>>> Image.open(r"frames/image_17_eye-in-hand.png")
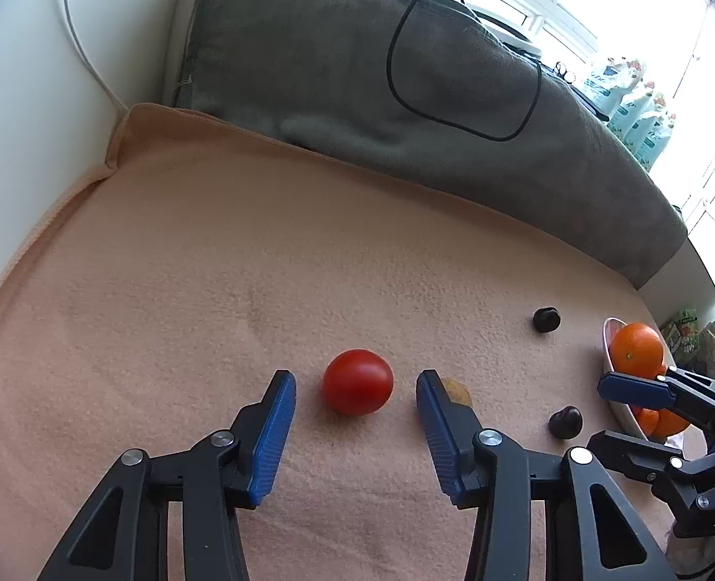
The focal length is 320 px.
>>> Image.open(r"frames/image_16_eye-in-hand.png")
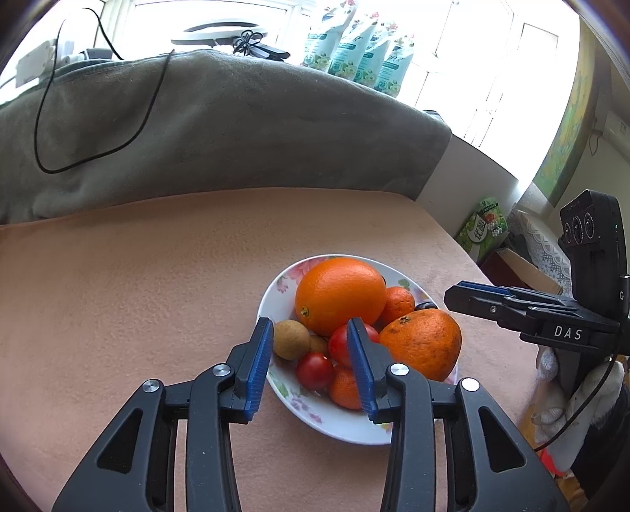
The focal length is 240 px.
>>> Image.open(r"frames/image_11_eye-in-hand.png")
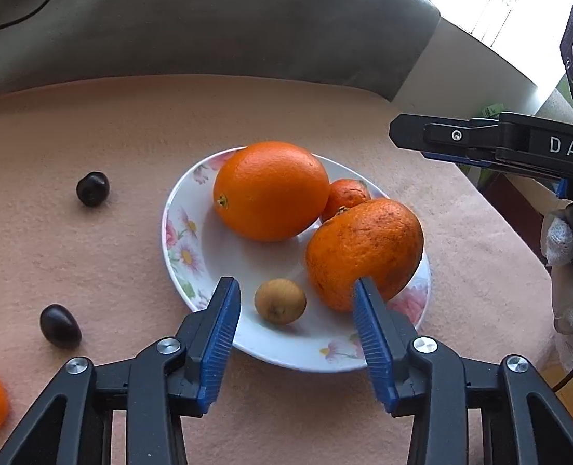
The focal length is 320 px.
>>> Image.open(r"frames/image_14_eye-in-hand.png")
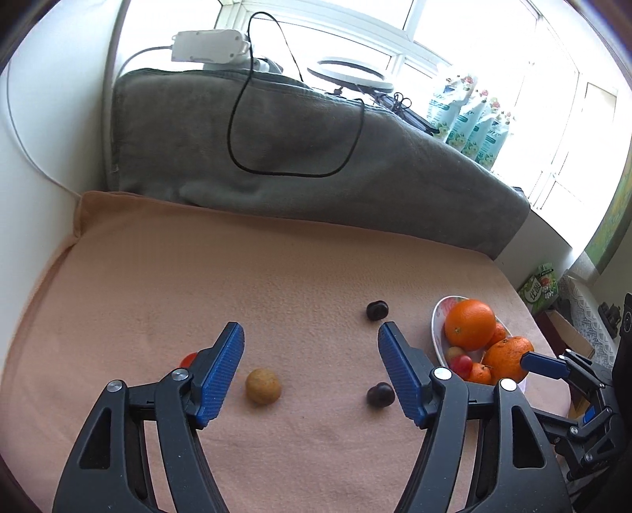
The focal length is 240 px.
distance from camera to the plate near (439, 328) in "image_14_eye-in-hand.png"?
The plate near (439, 328) in "image_14_eye-in-hand.png" sits 25.6cm from the camera.
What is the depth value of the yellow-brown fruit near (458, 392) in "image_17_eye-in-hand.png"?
Seen from the camera, the yellow-brown fruit near (458, 392) in "image_17_eye-in-hand.png" lies at a depth of 15.1cm.
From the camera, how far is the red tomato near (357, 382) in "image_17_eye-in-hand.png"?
The estimated depth of the red tomato near (357, 382) in "image_17_eye-in-hand.png" from the camera is 13.5cm.
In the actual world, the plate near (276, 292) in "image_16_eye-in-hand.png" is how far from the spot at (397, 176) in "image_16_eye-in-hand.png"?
The vector from the plate near (276, 292) in "image_16_eye-in-hand.png" to the spot at (397, 176) in "image_16_eye-in-hand.png" has a length of 35.1cm.
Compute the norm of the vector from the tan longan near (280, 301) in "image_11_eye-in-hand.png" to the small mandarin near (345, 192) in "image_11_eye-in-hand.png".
As the crow flies, the tan longan near (280, 301) in "image_11_eye-in-hand.png" to the small mandarin near (345, 192) in "image_11_eye-in-hand.png" is 9.3cm.
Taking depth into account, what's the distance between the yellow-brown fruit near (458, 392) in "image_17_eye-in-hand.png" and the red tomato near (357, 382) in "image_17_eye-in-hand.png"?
In the real scene, the yellow-brown fruit near (458, 392) in "image_17_eye-in-hand.png" and the red tomato near (357, 382) in "image_17_eye-in-hand.png" are separated by 5.6cm, point to point.
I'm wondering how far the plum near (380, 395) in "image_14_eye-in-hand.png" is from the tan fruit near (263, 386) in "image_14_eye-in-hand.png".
The 3D distance between the tan fruit near (263, 386) in "image_14_eye-in-hand.png" and the plum near (380, 395) in "image_14_eye-in-hand.png" comes to 9.8cm.
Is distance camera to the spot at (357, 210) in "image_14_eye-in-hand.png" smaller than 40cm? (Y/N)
Y
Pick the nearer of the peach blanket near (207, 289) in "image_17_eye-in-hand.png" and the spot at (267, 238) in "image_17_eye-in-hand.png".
Of the spot at (267, 238) in "image_17_eye-in-hand.png" and the peach blanket near (207, 289) in "image_17_eye-in-hand.png", the one nearer the lens is the peach blanket near (207, 289) in "image_17_eye-in-hand.png".
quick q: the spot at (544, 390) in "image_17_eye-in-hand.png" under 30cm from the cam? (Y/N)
Y
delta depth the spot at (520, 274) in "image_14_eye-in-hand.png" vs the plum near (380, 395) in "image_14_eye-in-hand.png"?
The camera's distance to the spot at (520, 274) in "image_14_eye-in-hand.png" is greater than its distance to the plum near (380, 395) in "image_14_eye-in-hand.png" by 43.1cm.
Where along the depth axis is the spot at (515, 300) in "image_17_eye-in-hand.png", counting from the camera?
Seen from the camera, the spot at (515, 300) in "image_17_eye-in-hand.png" lies at a depth of 26.2cm.
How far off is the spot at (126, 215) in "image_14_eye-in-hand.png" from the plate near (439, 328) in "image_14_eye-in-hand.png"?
The vector from the plate near (439, 328) in "image_14_eye-in-hand.png" to the spot at (126, 215) in "image_14_eye-in-hand.png" has a length of 42.7cm.
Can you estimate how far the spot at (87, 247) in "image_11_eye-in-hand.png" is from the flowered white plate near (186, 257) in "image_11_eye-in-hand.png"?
The vector from the flowered white plate near (186, 257) in "image_11_eye-in-hand.png" to the spot at (87, 247) in "image_11_eye-in-hand.png" has a length of 7.2cm.
